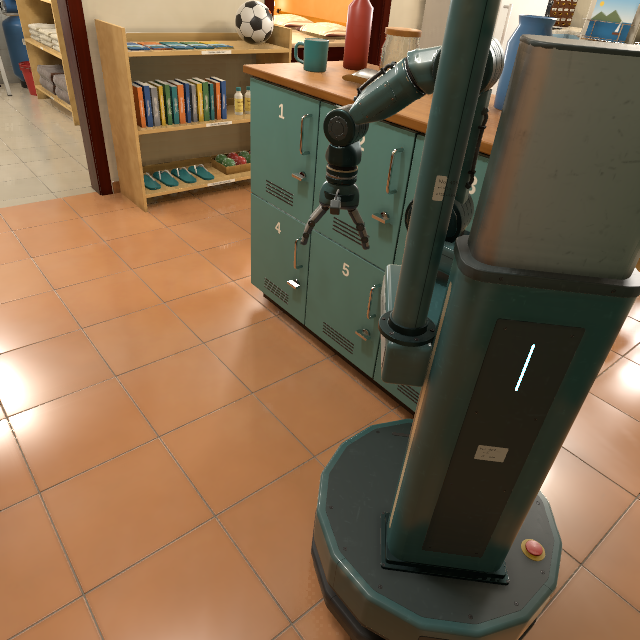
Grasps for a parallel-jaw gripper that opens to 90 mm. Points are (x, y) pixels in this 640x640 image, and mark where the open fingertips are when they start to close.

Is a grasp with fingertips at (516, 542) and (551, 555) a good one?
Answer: Yes

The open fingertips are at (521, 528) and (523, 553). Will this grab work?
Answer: No

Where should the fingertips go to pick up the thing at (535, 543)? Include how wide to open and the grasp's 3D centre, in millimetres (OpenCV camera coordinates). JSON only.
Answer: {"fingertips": [[530, 535], [536, 562]], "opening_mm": 59, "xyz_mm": [437, 469, 1039]}

